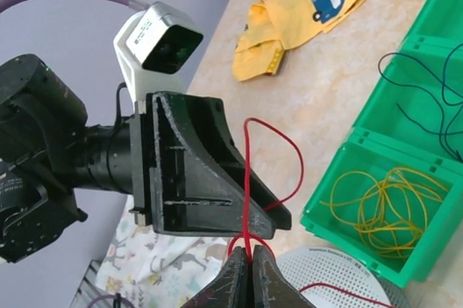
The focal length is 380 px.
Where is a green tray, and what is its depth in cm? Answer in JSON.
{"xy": [449, 213], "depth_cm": 35.1}
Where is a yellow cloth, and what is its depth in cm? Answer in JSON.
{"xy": [296, 12], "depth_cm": 64.7}
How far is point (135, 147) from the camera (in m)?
0.27
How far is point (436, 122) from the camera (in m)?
0.46
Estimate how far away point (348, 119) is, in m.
0.55
